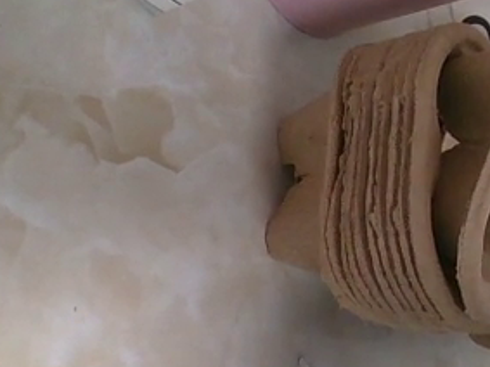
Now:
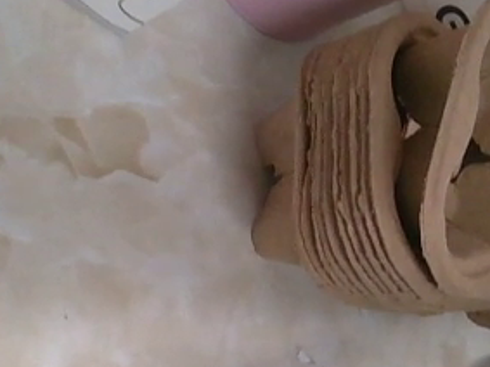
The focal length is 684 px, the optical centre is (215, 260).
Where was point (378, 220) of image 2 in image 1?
[412, 237]
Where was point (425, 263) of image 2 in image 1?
[456, 286]
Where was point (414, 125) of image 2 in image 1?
[451, 140]
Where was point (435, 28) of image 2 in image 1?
[479, 42]
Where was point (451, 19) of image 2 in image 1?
[475, 30]
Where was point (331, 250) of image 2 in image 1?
[356, 262]
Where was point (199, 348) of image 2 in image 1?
[205, 350]
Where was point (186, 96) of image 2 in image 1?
[213, 84]
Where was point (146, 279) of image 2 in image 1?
[158, 274]
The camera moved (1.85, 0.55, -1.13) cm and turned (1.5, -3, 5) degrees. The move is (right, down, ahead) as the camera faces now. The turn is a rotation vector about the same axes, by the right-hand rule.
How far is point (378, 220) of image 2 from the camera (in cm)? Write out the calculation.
Same point in image 1: (412, 237)
Lens distortion: small
Corrected for the turn = (412, 237) rotated by (-1.5, 3, -5) degrees = (449, 236)
Disparity in x = 449 − 378 = 71 px
Pixels from centre = 449 − 215 = 234 px
Depth = (focal length × move right − pixels from centre × move ahead) ÷ disparity = (684 × 1.85 − 234 × (-1.13)) ÷ 71 = (1265.4 − (-264.42)) ÷ 71 = 1529.82 ÷ 71 = 21.5 cm
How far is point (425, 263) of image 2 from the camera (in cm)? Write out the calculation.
Same point in image 1: (456, 286)
Lens distortion: small
Corrected for the turn = (456, 286) rotated by (-1.5, 3, -5) degrees = (499, 281)
Disparity in x = 499 − 425 = 74 px
Pixels from centre = 499 − 215 = 284 px
Depth = (focal length × move right − pixels from centre × move ahead) ÷ disparity = (684 × 1.85 − 284 × (-1.13)) ÷ 74 = (1265.4 − (-320.92)) ÷ 74 = 1586.32 ÷ 74 = 21.4 cm
